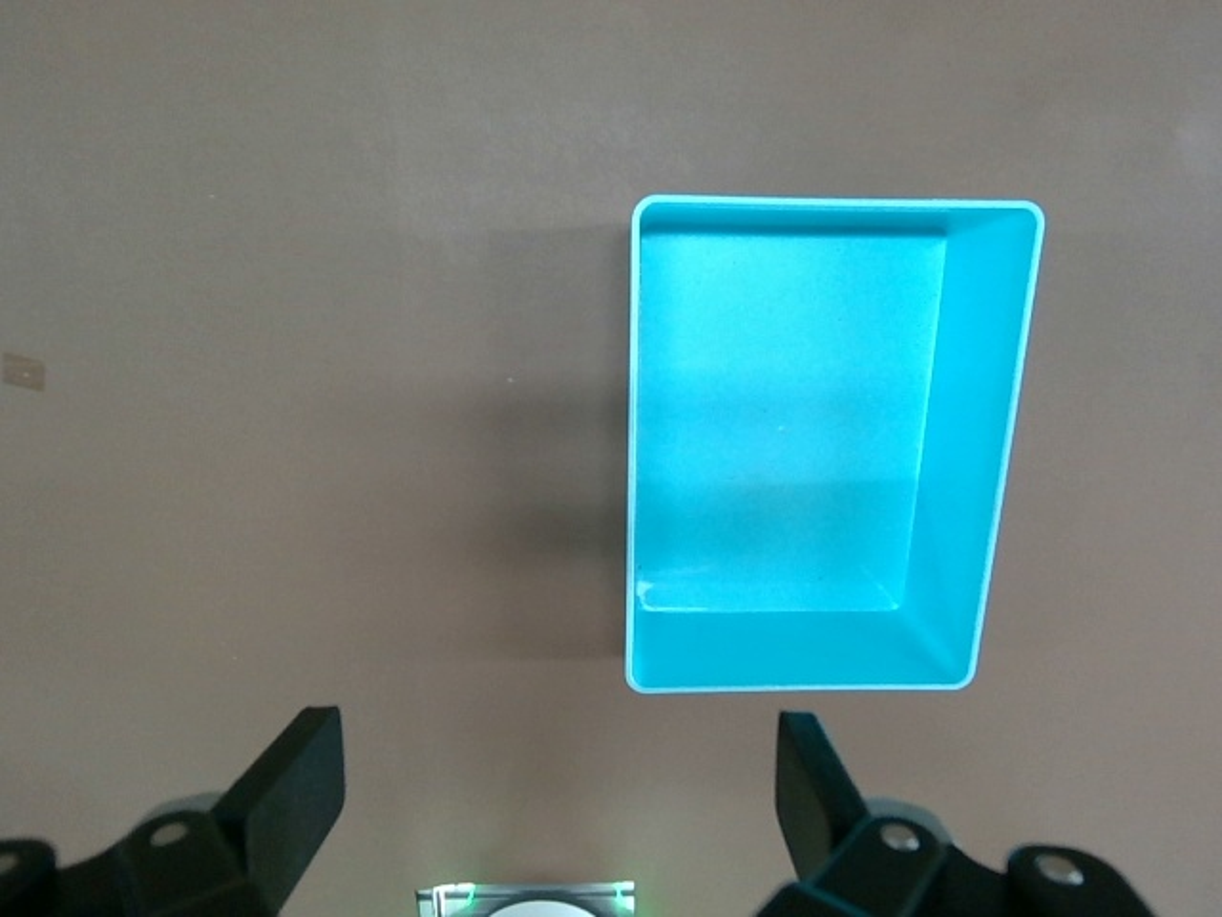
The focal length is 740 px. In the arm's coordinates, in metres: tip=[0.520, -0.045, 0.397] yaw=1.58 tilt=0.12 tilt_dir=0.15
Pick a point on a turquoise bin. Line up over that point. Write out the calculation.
Turquoise bin: at (829, 348)
Where the gripper would land: (586, 417)
Offset right in the image ≈ 0.179 m
Offset up in the image ≈ 0.049 m
Image right, in the arm's axes = (cos(yaw), sin(yaw)) = (cos(1.58), sin(1.58)) = (-0.009, 1.000)
Image up, in the arm's axes = (-sin(yaw), cos(yaw)) = (-1.000, -0.009)
Move = offset right × image right + offset up × image up = 0.179 × (-0.009, 1.000) + 0.049 × (-1.000, -0.009) = (-0.051, 0.179) m
Target = tip + move = (0.520, -0.045) + (-0.051, 0.179) = (0.469, 0.134) m
Distance to move = √((-0.051)² + 0.179²) = 0.186 m
Lined up already (within 0.02 m)? 0.186 ≥ 0.02, so no
